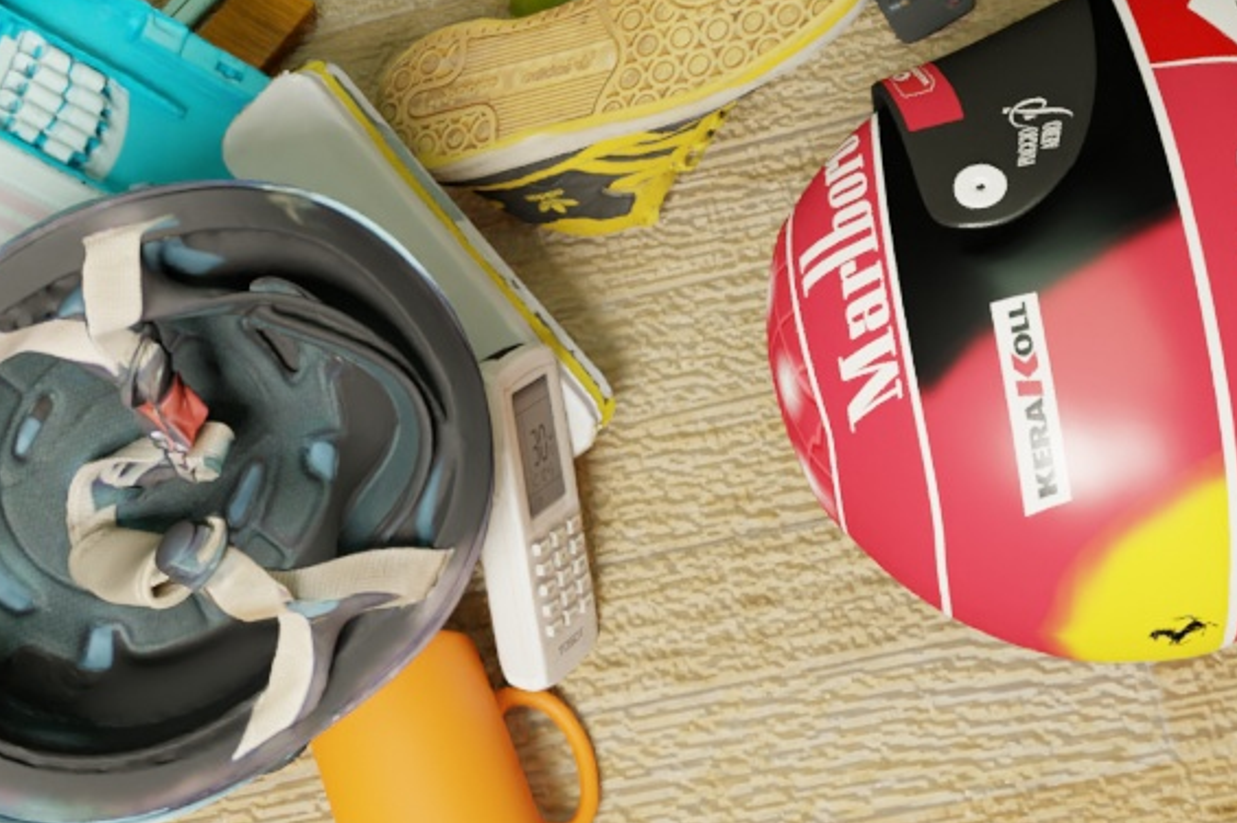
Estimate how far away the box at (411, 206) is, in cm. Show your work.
Endpoints: (248, 103), (613, 401)
Actual size ≈ 20.5 cm
Size in pixels = √((613 - 248)² + (401 - 103)²) = 471 px
Focal length ≈ 2010 px
Depth = focal length · actual size / size in pixels = 2010 · 20.5 / 471 = 87.5 cm
